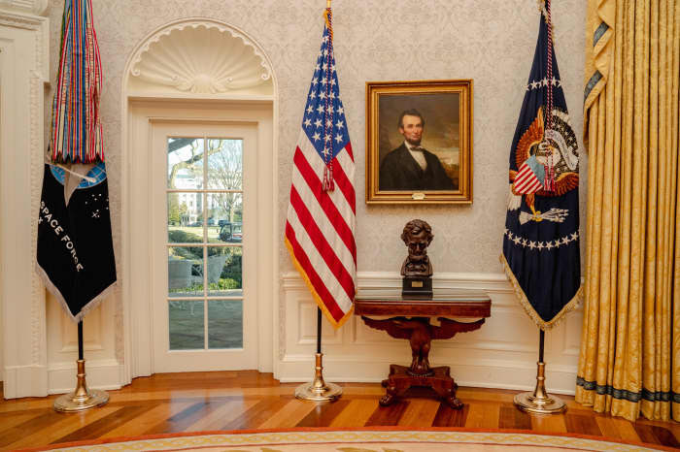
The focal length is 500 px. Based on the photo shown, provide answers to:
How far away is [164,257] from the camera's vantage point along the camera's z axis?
428 centimetres

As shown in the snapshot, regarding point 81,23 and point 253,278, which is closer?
point 81,23

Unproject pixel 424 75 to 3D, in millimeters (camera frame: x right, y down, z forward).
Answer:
(662, -1190, 3930)

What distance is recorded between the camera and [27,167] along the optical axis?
3691 millimetres

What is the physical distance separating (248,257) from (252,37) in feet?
5.96

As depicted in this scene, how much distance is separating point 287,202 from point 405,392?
5.72 feet

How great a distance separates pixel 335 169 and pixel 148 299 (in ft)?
6.47

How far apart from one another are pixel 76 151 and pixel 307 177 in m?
1.63

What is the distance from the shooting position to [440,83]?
389cm

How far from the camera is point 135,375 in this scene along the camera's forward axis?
4.16m

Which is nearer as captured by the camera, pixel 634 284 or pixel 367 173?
pixel 634 284

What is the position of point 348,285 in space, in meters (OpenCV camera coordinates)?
(0.06, 0.44, 3.68)

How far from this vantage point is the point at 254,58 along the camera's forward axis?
4102 mm

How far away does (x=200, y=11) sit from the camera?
12.8 feet

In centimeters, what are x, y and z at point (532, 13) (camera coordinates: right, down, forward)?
(147, -162, 379)

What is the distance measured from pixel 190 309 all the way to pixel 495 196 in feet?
8.94

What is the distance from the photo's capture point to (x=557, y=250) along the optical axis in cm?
348

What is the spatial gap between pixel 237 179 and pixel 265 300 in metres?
1.07

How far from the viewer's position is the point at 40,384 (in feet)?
12.2

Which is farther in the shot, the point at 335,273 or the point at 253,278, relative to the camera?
the point at 253,278

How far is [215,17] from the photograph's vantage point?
3928 mm
